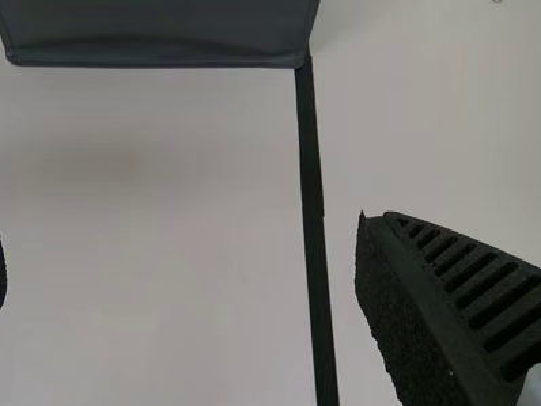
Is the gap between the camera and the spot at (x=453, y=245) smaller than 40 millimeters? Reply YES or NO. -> NO
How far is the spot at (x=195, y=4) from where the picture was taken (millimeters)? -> 450 millimeters
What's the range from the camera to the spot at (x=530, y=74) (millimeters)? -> 583 millimeters
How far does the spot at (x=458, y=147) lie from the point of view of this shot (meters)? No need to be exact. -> 0.53 meters
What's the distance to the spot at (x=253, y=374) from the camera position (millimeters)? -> 417 millimeters
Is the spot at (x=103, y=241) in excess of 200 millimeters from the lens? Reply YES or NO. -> YES
